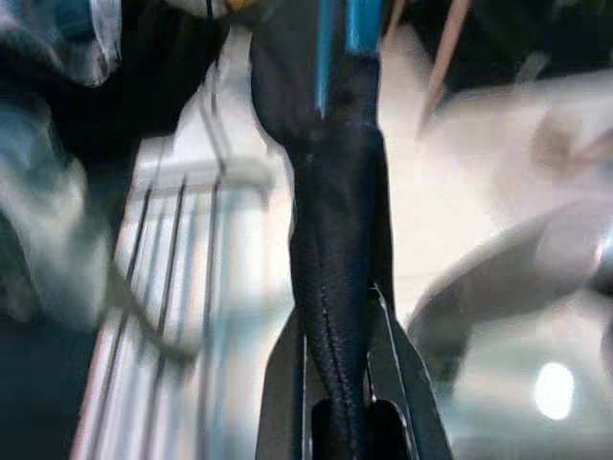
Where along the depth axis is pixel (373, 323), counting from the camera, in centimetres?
~8.0 centimetres
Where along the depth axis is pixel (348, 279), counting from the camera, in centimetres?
~8.1 centimetres
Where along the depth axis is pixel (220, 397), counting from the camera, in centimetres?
~88.1 centimetres
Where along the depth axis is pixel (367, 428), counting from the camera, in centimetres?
~6.6 centimetres
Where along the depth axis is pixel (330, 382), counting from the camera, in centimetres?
~6.9 centimetres
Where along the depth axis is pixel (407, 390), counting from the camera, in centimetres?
~7.0 centimetres
